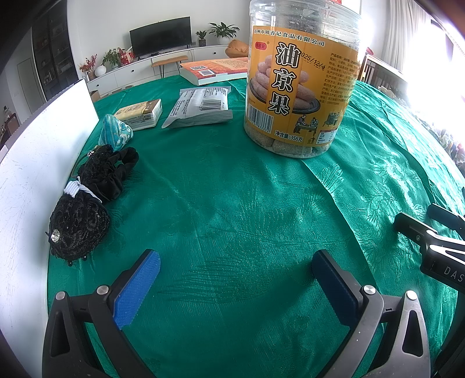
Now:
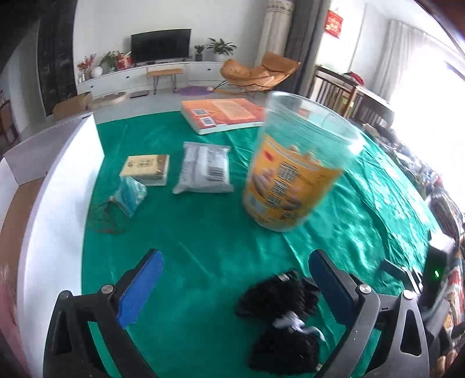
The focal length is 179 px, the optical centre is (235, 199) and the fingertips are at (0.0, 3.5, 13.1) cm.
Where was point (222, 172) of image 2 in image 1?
[218, 103]
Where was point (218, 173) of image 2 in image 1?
[214, 103]
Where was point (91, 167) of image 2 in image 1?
[82, 129]
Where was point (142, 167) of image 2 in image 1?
[130, 111]
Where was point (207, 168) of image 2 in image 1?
[201, 101]
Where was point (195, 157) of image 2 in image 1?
[190, 96]
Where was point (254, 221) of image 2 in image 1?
[260, 146]
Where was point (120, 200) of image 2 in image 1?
[101, 143]
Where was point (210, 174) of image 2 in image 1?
[205, 104]
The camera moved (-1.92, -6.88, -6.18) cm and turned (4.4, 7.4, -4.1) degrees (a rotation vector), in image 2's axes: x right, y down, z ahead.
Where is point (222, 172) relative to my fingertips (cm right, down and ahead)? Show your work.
Match in image 1: (218, 103)
Lens distortion: too large to triangulate
Estimated depth ≈ 27.7 cm
Right of the camera = (x - centre x) * depth / focal length = (222 - 235) * 27.7 / 179 = -2.0 cm
Down from the camera = (y - centre y) * depth / focal length = (172 - 199) * 27.7 / 179 = -4.2 cm
Offset = (right, down, depth) - fingertips = (-2.0, -4.2, 27.7) - (0.0, 3.5, 13.1) = (-2.0, -7.7, 14.6) cm
Between the fingers? no
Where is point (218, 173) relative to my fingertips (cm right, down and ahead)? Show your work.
Match in image 1: (214, 103)
Lens distortion: too large to triangulate
Estimated depth ≈ 27.6 cm
Right of the camera ≈ -2.5 cm
Down from the camera ≈ -4.1 cm
Offset = (right, down, depth) - fingertips = (-2.5, -4.1, 27.6) - (0.0, 3.5, 13.1) = (-2.5, -7.6, 14.5) cm
Between the fingers? no
